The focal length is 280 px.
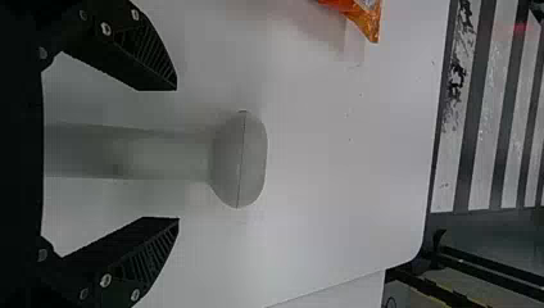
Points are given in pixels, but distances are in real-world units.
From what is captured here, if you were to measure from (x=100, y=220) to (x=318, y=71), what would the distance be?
0.238 m

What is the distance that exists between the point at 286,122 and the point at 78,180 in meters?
0.177

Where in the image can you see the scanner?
(238, 159)

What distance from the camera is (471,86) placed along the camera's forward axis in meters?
2.344

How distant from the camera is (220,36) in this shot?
0.229 m

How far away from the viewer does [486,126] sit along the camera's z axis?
2631 millimetres

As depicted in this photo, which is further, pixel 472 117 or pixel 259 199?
pixel 472 117

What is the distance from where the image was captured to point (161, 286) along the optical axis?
0.728 ft

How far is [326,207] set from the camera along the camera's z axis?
323 millimetres

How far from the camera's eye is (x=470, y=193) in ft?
8.297

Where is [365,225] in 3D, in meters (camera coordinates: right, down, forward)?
(0.117, 0.096, 0.368)

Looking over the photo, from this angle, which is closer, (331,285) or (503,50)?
(331,285)

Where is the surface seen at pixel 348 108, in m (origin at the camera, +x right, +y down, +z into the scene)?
(0.085, -0.053, 0.329)

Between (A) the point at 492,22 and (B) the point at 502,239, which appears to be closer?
(A) the point at 492,22

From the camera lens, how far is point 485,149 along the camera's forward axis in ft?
8.744

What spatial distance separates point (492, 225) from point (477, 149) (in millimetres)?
1008

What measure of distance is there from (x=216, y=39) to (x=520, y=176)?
4442 mm

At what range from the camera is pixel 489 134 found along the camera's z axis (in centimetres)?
269.1
